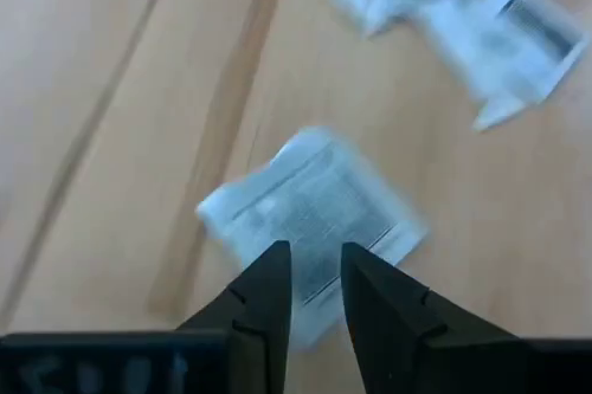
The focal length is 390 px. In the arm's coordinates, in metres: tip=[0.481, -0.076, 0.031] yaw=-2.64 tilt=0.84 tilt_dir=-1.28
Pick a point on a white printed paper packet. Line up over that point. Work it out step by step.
White printed paper packet: pixel (317, 202)
Spot straight below the gripper: (306, 267)
Error right in the image ≈ 0.004 m
Error up in the image ≈ 0.022 m
Image right, in the arm's axes = (cos(yaw), sin(yaw)) = (cos(-2.64), sin(-2.64)) = (-0.877, -0.481)
Image up, in the arm's axes = (-sin(yaw), cos(yaw)) = (0.481, -0.877)
Move = error right × image right + error up × image up = 0.004 × (-0.877, -0.481) + 0.022 × (0.481, -0.877) = (0.007, -0.021) m
New position = tip + move = (0.481, -0.076) + (0.007, -0.021) = (0.488, -0.097) m
Length of the move = √(0.007² + (-0.021)²) = 0.022 m
Lined up already (within 0.02 m)? 0.022 ≥ 0.02, so no
